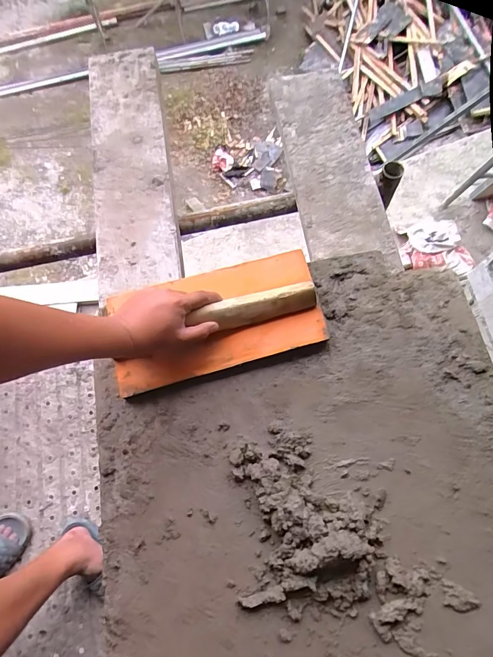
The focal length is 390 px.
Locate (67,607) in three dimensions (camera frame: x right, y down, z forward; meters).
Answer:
(-0.432, 0.674, 0.940)

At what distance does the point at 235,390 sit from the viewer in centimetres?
58.8

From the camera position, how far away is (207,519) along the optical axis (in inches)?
21.17

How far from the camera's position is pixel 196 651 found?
48.9 centimetres

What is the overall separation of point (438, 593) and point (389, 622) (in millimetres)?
75

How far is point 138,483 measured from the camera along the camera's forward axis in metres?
0.559

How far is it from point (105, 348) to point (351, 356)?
358mm

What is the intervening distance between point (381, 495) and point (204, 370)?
0.998ft

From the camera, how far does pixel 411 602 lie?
492 millimetres

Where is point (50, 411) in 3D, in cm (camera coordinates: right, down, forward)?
(-54.8, 23.1, 108.5)

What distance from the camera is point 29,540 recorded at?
3.234ft

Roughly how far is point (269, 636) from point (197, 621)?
9.3cm

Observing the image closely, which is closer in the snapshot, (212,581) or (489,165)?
(212,581)

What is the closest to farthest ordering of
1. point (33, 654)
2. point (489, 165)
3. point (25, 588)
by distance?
point (25, 588)
point (33, 654)
point (489, 165)

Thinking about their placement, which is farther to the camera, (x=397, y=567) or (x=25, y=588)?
(x=25, y=588)

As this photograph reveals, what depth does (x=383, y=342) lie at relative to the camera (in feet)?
1.982

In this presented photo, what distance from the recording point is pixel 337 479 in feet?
1.785

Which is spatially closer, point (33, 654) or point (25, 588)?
point (25, 588)

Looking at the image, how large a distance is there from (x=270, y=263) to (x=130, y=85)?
0.573 meters

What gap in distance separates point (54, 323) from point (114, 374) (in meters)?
0.216

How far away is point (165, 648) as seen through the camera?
0.490 metres

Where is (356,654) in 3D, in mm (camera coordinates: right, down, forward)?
(137, 405, 482)

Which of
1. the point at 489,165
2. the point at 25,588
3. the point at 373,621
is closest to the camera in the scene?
the point at 373,621
